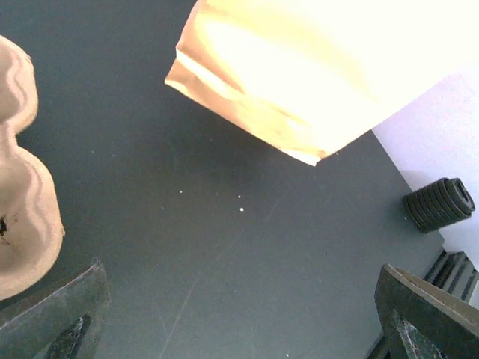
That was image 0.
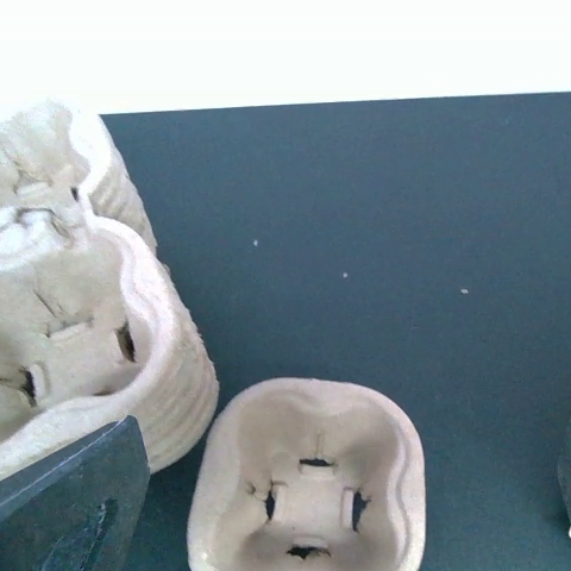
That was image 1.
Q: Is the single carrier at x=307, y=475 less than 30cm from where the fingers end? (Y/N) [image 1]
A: Y
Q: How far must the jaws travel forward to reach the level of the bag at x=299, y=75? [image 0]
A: Roughly 18cm
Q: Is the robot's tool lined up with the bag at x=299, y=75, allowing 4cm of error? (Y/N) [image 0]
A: N
